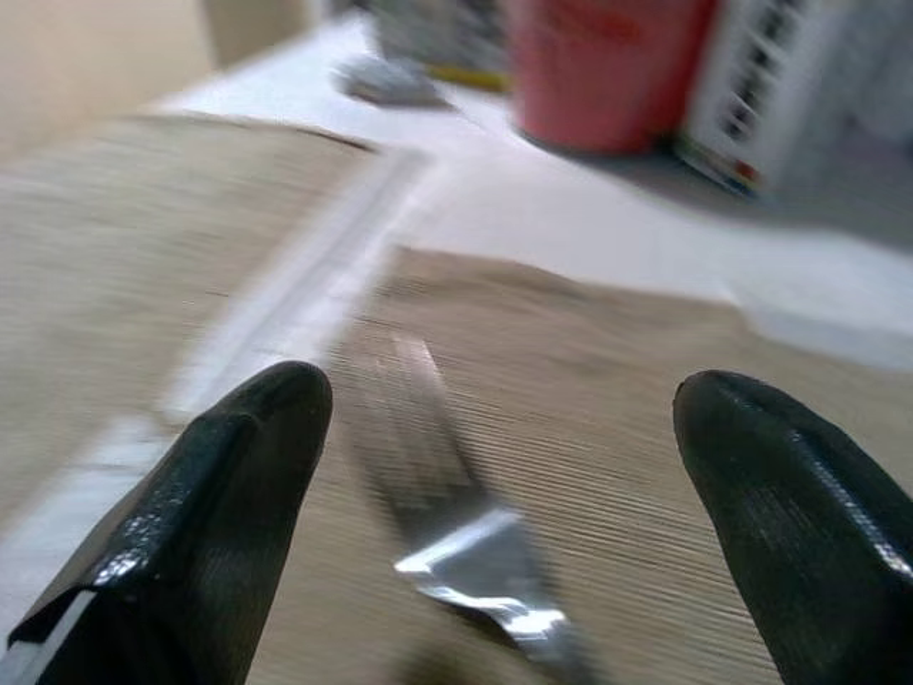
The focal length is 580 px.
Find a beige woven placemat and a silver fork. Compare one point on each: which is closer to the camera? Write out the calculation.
Beige woven placemat: pixel (562, 370), depth ≈ 16.4 cm
Silver fork: pixel (471, 555), depth ≈ 12.1 cm
Comparison: 12.1 < 16.4
Closer: silver fork
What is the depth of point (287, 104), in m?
0.331
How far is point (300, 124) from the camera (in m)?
0.305
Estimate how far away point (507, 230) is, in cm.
22.6
